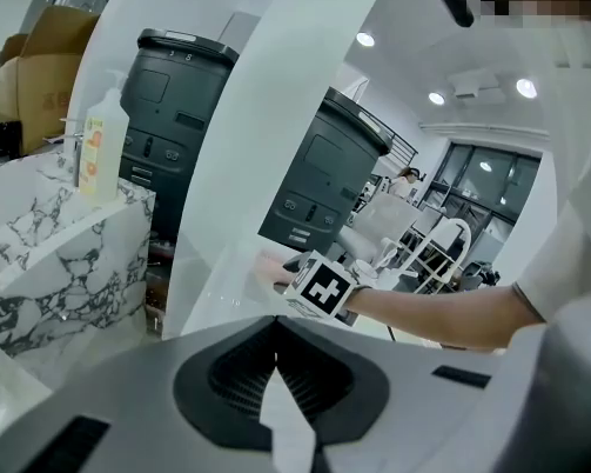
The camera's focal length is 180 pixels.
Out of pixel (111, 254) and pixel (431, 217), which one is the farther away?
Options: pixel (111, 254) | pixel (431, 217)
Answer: pixel (431, 217)
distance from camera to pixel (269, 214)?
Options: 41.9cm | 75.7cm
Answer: 75.7cm
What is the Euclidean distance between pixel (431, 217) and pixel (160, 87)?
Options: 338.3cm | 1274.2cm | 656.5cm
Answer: 338.3cm
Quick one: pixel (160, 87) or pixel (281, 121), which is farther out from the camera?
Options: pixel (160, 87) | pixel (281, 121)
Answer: pixel (160, 87)
